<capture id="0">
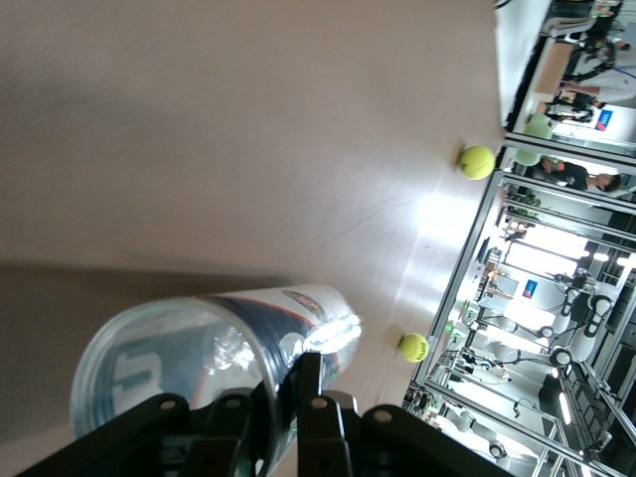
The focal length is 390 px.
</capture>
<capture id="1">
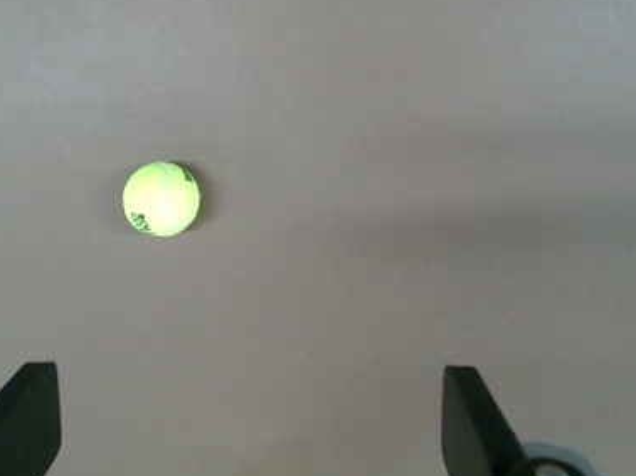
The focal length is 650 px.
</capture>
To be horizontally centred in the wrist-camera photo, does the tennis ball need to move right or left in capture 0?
left

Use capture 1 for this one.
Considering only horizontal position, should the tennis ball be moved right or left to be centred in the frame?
right

